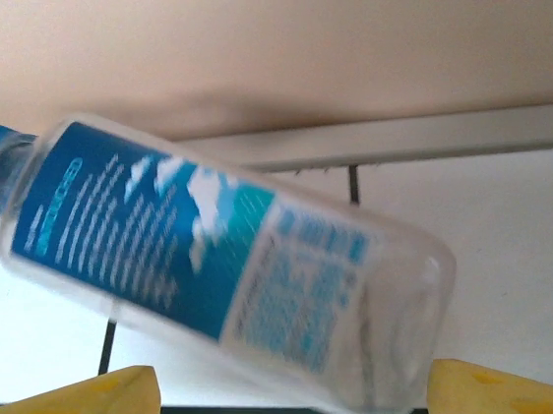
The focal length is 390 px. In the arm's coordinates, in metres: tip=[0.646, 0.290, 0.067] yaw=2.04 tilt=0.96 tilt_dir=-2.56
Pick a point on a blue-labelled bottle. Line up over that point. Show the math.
Blue-labelled bottle: at (317, 295)
Where the gripper would land: (312, 401)
Error right in the image ≈ 0.007 m
Error up in the image ≈ 0.019 m
Image right, in the arm's axes = (cos(yaw), sin(yaw)) = (cos(2.04), sin(2.04)) = (-0.452, 0.892)
Image up, in the arm's axes = (-sin(yaw), cos(yaw)) = (-0.892, -0.452)
Move = error right × image right + error up × image up = 0.007 × (-0.452, 0.892) + 0.019 × (-0.892, -0.452) = (-0.020, -0.002) m
Target = tip + move = (0.646, 0.290) + (-0.020, -0.002) = (0.626, 0.288) m
Distance to move = √((-0.020)² + (-0.002)²) = 0.02010 m
Lined up before moving (within 0.02 m)? 0.02010 ≥ 0.02, so no
